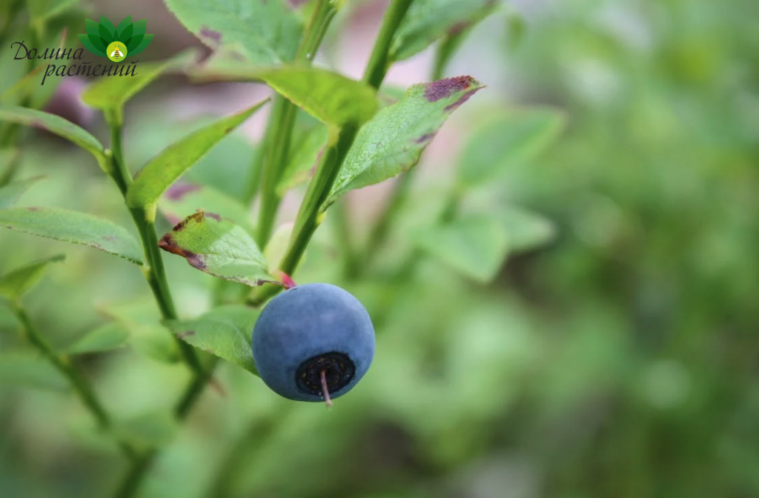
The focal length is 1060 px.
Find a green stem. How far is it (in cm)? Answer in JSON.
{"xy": [147, 238], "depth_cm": 7.3}
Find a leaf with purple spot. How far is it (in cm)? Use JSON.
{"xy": [401, 133], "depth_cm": 7.0}
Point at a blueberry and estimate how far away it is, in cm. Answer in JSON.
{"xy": [313, 342], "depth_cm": 6.9}
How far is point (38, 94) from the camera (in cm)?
9.1
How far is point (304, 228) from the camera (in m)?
0.073
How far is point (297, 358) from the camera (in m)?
0.068
